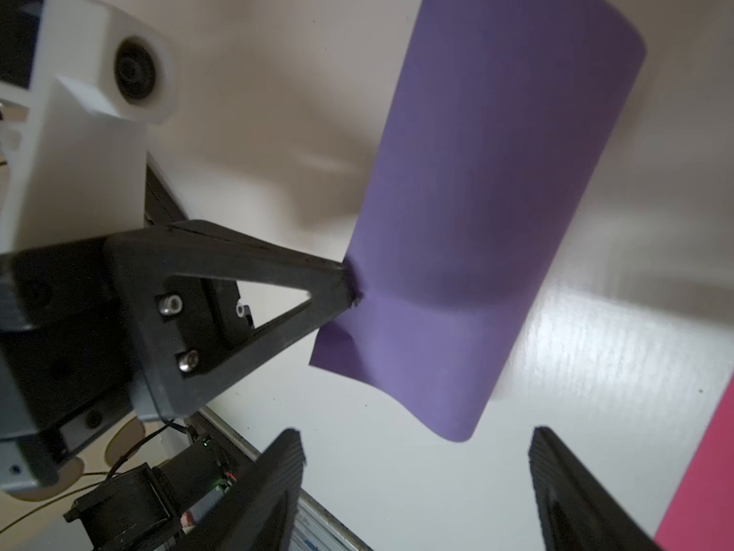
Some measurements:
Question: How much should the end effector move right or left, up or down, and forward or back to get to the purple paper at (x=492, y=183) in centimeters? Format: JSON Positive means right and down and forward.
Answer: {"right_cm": 2.7, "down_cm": -6.1, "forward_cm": 5.2}

